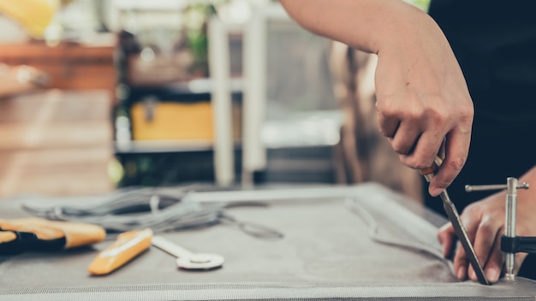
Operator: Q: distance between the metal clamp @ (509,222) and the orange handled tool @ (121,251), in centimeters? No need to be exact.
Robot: 42 cm
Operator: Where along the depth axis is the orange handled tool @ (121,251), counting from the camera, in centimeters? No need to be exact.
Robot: 93 cm
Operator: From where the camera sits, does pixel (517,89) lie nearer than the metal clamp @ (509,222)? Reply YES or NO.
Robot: NO
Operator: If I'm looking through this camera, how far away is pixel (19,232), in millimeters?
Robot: 924 mm
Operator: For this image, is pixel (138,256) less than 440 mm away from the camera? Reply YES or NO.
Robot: NO
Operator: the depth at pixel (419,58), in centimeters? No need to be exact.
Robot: 76 cm
